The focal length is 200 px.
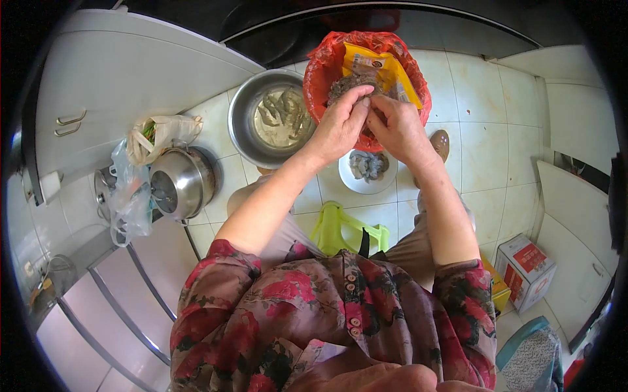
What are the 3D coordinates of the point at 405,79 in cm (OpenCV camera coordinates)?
(18.4, -25.9, 33.2)

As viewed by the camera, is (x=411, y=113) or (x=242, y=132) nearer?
(x=411, y=113)

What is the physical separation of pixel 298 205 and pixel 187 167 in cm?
49.5

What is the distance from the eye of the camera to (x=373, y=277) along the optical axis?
0.299m

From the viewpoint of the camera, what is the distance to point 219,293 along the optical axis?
0.719 ft

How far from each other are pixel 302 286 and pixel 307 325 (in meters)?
0.060

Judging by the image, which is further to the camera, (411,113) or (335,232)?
(335,232)

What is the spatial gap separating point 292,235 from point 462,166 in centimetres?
71.5

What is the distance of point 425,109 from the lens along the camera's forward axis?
37.1cm

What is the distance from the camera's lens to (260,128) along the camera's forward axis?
70.8cm

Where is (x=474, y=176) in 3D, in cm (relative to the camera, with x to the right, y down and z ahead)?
(67.3, -11.6, 66.3)

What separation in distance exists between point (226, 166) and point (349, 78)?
1.973ft

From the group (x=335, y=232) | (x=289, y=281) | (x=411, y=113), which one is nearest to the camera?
(x=411, y=113)

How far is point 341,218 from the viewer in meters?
0.725

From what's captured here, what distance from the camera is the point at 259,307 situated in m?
0.224

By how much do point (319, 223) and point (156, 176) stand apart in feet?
2.167

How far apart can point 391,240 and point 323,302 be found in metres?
0.623

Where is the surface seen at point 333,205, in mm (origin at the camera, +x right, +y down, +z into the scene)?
(64, 8, 781)

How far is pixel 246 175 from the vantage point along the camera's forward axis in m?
0.805

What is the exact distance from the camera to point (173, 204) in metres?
0.649

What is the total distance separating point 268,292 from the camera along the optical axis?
0.778 feet

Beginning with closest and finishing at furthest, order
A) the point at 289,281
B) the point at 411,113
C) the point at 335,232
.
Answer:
the point at 411,113 < the point at 289,281 < the point at 335,232

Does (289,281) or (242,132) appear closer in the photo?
(289,281)
